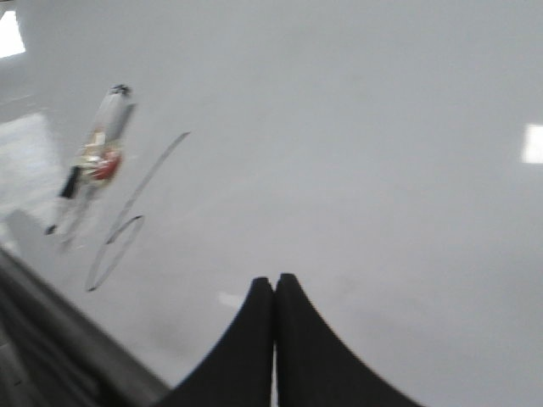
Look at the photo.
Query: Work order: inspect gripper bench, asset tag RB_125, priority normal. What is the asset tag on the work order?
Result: RB_125
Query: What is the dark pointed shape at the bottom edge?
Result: It looks like the tip of the camera's own gripper.
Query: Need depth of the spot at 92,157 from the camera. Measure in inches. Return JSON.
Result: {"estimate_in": 14.3}
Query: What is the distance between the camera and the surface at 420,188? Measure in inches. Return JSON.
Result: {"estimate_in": 8.7}
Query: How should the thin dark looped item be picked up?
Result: Pinch it gently and lift slowly, since it looks thin and could snag or bend.
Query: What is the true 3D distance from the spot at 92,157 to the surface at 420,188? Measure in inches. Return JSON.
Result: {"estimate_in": 10.9}
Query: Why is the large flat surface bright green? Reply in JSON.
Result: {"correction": "The large flat surface is not bright green; it is pale grey."}
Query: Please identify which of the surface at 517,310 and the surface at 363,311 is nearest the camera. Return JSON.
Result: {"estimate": "surface at 517,310"}
